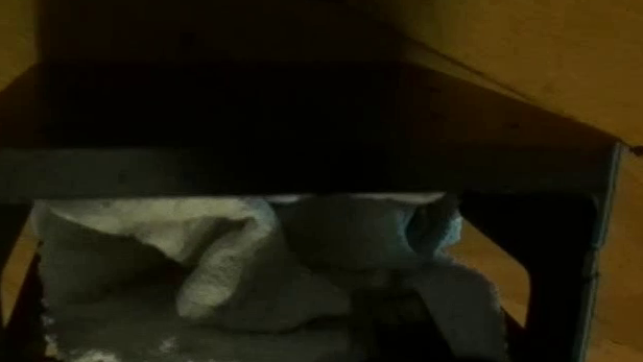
| nearest to cam (the surface at (186, 16)|the surface at (509, 157)) | surface at (509, 157) |
| closest to lens, the surface at (626, 61) or the surface at (96, 167) | surface at (96, 167) |
| range to the surface at (10, 46) (inches) | 10.1 |
| viewer distance to the surface at (4, 10) (inches) | 10.0 |
| spatial distance the surface at (186, 16) to the surface at (96, 167) (inches) | 5.2 |
